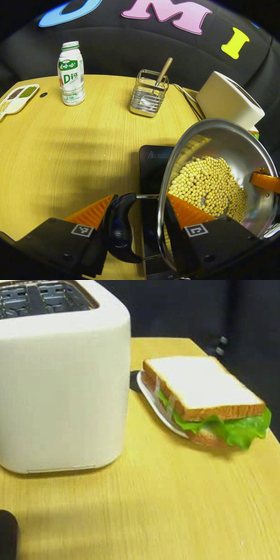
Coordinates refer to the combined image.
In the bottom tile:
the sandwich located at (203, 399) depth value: 0.300 m
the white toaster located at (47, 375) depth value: 0.189 m
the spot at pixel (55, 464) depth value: 0.250 m
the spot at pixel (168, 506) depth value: 0.258 m
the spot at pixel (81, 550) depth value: 0.211 m
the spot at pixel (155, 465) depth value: 0.293 m
